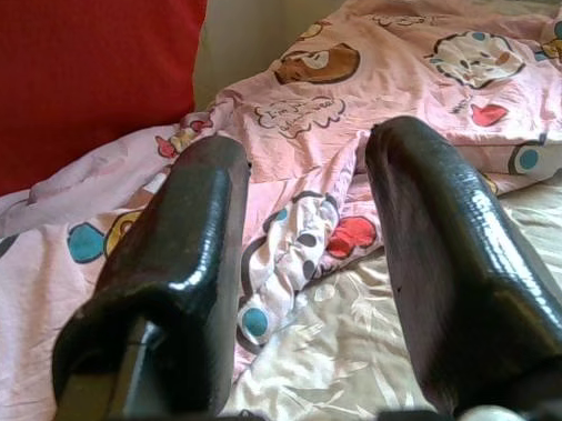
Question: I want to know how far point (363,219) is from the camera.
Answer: 55 centimeters

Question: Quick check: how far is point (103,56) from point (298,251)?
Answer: 35 centimeters

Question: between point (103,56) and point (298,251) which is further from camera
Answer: Point (103,56)

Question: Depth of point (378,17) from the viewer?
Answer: 106 centimeters

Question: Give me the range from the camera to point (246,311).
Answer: 45 centimeters

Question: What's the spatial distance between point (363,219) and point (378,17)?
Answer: 70 centimeters

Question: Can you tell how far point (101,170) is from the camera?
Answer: 60 centimeters

